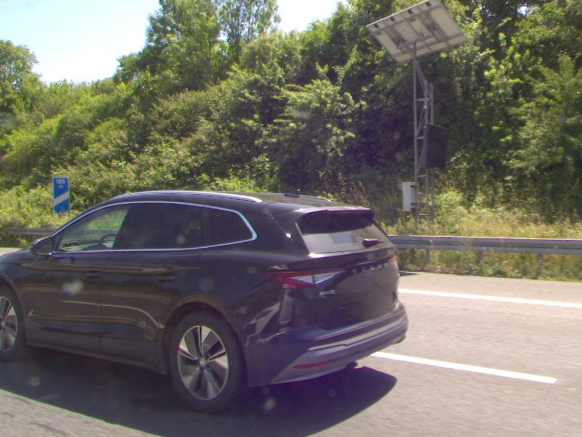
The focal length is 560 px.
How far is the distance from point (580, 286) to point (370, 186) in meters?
9.75

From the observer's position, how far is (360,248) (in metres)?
4.12

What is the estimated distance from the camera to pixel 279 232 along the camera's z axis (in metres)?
4.00

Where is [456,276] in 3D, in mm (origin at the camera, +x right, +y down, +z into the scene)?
(3636, 1217, 11911)

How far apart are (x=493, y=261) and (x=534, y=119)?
697cm

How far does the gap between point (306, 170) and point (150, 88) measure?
1521 cm

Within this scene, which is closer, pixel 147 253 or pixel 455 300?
pixel 147 253

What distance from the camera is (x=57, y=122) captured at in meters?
36.7

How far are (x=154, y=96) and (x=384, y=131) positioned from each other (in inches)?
656

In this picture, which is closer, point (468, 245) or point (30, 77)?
point (468, 245)

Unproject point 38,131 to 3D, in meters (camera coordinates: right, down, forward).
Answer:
(-15.50, -5.22, 36.43)

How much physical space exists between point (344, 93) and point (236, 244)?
59.0 feet

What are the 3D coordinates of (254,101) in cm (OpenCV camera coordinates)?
(-148, -471, 2352)

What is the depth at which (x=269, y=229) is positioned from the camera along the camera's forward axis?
4093 millimetres

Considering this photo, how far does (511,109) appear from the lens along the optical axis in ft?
57.5

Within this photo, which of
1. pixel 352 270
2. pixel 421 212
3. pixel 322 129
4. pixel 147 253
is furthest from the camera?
pixel 322 129

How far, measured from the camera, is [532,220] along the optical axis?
13.9m

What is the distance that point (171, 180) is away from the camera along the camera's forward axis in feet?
75.5

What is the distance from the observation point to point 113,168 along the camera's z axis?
91.0 feet

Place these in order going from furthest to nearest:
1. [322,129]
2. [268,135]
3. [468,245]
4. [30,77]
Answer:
[30,77], [268,135], [322,129], [468,245]

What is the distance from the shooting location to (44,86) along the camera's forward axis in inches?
1778

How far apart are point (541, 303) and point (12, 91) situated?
4571 cm

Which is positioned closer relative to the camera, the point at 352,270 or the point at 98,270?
the point at 352,270
